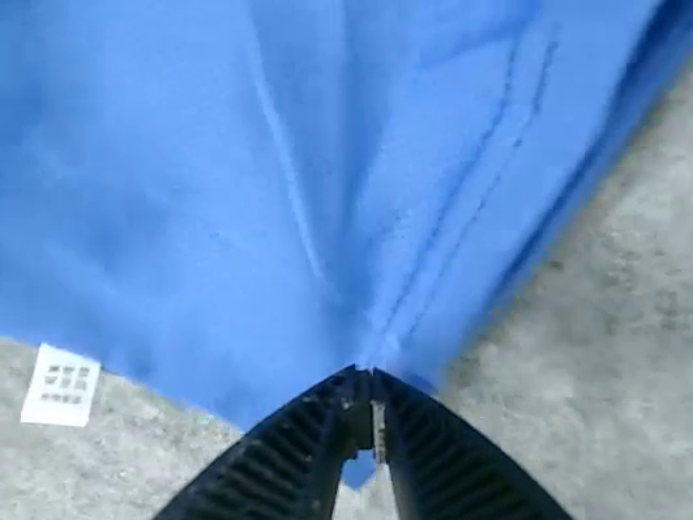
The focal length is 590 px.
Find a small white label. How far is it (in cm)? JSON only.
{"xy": [59, 384], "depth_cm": 18.5}
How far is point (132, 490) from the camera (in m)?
0.21
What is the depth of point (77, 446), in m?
0.20
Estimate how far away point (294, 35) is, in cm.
12.4
